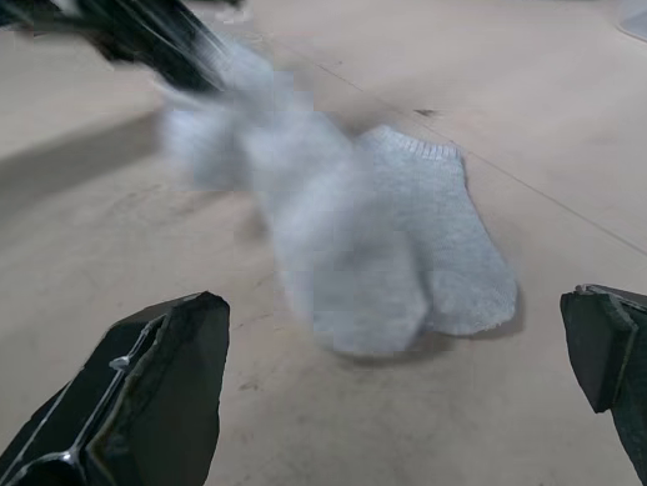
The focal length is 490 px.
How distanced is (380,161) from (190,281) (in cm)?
14.1

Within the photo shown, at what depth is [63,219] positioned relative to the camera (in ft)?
1.016

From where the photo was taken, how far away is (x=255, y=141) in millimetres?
225

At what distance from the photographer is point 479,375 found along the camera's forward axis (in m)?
0.204

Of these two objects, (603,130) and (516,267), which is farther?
(603,130)

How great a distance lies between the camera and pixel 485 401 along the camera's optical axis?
19.6 cm

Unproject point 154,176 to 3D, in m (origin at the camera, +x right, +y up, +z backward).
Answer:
(-0.112, 0.044, -0.333)

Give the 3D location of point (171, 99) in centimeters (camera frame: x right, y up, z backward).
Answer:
(-7.2, 6.8, -23.8)

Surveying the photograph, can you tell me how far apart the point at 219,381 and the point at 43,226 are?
0.866 ft

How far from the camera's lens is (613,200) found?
27.3cm

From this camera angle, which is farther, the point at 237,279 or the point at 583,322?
the point at 237,279

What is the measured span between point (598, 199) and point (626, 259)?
0.048 m

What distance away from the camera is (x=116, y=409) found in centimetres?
6.2

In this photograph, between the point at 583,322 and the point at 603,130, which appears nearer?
the point at 583,322

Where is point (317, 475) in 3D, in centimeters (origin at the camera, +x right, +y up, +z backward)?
(-0.2, -8.8, -18.3)

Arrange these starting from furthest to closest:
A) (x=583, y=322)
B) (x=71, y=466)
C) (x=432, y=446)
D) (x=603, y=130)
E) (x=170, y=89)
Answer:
(x=603, y=130) → (x=170, y=89) → (x=432, y=446) → (x=583, y=322) → (x=71, y=466)

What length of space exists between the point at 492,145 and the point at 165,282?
22.2 centimetres

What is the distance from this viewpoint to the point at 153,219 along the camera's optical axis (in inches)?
11.89

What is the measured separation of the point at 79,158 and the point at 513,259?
0.987ft

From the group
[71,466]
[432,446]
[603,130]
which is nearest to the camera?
[71,466]

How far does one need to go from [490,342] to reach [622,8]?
411 mm

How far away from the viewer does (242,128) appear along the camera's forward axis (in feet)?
0.746

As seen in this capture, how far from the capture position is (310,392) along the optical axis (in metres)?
0.208
